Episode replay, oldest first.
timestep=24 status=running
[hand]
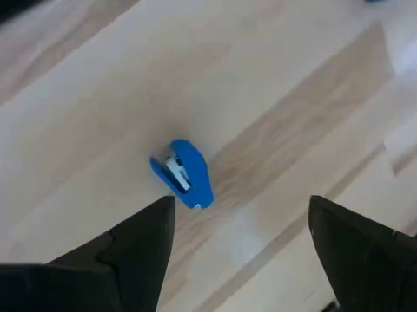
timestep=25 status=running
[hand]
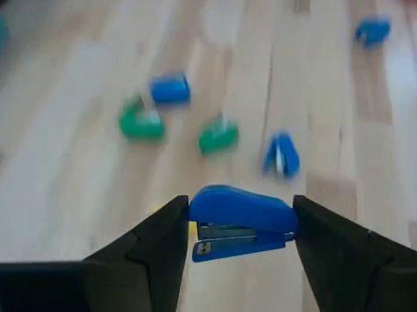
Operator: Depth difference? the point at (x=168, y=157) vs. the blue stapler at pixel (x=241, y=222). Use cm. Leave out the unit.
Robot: 16.0
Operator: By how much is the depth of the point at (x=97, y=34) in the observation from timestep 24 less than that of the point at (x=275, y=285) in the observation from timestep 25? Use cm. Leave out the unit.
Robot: 8.3
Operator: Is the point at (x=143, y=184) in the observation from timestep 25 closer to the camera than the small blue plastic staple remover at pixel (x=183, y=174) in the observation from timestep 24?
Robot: nope
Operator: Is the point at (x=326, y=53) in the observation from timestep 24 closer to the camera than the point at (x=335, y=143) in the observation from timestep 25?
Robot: yep
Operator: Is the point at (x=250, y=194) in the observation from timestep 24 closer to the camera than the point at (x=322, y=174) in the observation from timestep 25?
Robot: yep
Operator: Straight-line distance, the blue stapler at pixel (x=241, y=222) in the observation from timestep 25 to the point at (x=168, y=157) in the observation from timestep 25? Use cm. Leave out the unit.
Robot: 16.9
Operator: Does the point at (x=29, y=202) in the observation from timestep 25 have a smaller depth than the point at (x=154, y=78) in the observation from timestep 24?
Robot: nope
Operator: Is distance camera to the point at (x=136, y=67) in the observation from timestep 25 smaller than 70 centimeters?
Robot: yep
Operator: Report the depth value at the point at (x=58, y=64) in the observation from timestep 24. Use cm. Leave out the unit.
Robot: 12.6
